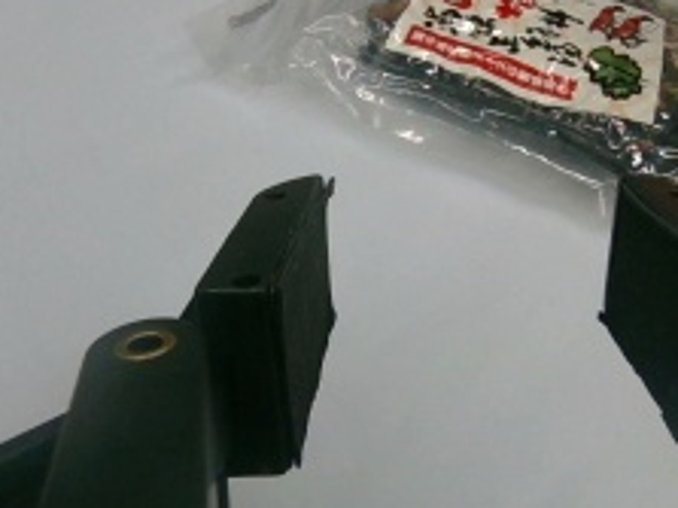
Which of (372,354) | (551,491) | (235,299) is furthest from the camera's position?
(372,354)

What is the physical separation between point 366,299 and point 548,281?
70 mm

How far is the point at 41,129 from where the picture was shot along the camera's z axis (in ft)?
0.874

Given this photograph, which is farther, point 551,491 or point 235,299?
point 551,491

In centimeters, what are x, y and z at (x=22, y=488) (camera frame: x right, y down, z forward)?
(-3.2, 2.4, 7.1)

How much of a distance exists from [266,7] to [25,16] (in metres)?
0.103

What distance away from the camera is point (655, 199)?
94mm

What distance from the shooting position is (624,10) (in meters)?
0.321

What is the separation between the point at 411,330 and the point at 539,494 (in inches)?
2.61

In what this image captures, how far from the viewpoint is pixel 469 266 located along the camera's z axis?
24.3cm

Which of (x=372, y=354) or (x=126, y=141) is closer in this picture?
(x=372, y=354)

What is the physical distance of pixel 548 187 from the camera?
0.272 metres

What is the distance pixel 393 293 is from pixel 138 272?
0.086m

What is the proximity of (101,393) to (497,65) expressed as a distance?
255 mm

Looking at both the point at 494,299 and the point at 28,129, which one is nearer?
the point at 494,299

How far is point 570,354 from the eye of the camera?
8.72 inches

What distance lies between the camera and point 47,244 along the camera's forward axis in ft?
0.767

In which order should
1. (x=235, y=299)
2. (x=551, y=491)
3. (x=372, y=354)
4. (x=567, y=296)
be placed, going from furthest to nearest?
(x=567, y=296)
(x=372, y=354)
(x=551, y=491)
(x=235, y=299)

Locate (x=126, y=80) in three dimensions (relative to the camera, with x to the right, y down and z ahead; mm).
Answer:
(-87, -72, 288)

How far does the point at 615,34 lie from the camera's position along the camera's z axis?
0.302 m

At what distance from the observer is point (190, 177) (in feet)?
0.845

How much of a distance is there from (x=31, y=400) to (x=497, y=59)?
0.221 meters

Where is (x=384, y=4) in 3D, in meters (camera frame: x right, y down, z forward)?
(0.022, -0.117, 0.310)
